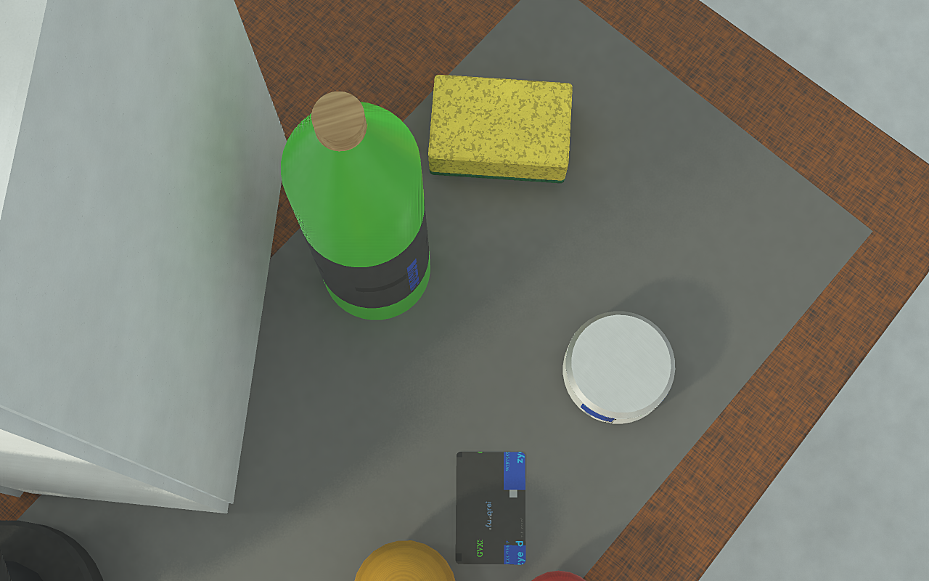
Query: Give me the range from the camera to the card at column 490, row 508. A rough figure will do.
Result: 0.91 m
Query: Distance between the sponge at column 500, row 128 and the bottle at column 360, row 204 please
A rough figure will do.
Result: 0.27 m
Query: which one is more distant the spot at pixel column 202, row 224 or the can at column 618, row 367
Result: the can at column 618, row 367
Query: Of the bottle at column 360, row 204 and the sponge at column 500, row 128, which lies nearer to the camera?
Result: the bottle
